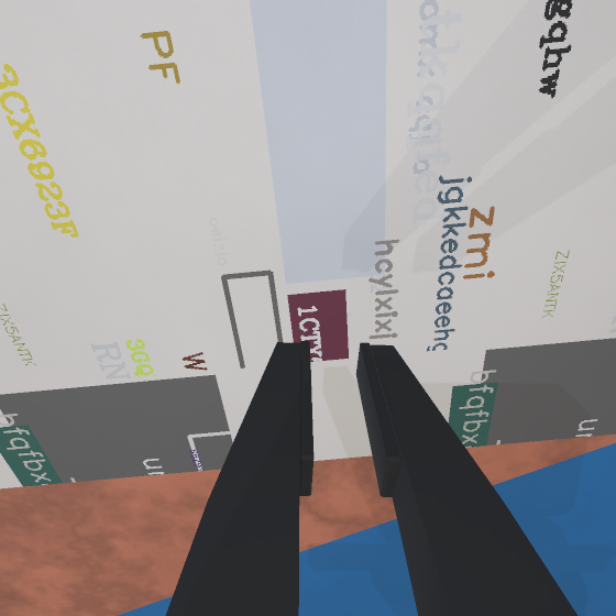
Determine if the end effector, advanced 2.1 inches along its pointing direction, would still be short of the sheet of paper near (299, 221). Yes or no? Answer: No
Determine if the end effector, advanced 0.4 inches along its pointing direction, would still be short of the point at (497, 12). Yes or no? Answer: Yes
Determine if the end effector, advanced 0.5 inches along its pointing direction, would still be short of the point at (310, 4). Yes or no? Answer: Yes
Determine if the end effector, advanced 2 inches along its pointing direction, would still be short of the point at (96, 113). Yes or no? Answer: No
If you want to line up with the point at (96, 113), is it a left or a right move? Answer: left
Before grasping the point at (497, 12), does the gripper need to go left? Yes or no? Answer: No
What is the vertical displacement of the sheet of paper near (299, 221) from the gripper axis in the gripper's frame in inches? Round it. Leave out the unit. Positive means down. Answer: -1
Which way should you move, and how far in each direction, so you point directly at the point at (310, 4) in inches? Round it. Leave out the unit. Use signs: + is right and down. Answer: +0, -3
